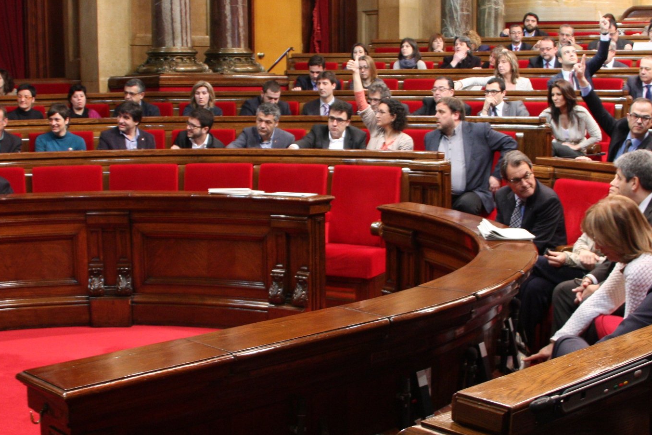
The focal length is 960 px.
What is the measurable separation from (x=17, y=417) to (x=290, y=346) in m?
2.03

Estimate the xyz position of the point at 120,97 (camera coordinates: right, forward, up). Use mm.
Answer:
(-2084, 9714, 1219)

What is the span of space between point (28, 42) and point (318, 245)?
298 inches

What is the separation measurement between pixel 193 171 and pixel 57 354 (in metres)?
1.60

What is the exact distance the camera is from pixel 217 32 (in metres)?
10.6

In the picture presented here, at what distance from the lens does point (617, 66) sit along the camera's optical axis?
9.35 meters

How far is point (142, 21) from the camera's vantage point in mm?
10930

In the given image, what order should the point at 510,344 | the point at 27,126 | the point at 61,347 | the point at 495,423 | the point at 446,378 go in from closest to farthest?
the point at 495,423, the point at 446,378, the point at 510,344, the point at 61,347, the point at 27,126

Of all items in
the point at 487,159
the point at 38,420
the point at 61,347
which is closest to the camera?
the point at 38,420

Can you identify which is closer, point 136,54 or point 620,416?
point 620,416

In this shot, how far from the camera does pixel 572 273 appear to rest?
4.20 metres

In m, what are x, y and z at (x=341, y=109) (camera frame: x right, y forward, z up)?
(0.10, 6.11, 0.69)

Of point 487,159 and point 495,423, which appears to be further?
point 487,159

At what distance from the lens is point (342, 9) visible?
14.6 metres

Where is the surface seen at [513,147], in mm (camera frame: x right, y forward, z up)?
(1124, 5772, 418)

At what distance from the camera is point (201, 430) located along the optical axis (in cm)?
210

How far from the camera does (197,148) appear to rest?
255 inches

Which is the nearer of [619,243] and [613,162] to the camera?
[619,243]

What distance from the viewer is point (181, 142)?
7.01 meters

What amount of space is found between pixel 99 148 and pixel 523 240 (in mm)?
4203

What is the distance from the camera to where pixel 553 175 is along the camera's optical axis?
520 cm

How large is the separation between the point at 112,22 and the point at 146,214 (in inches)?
244

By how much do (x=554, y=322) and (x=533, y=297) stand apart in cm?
22
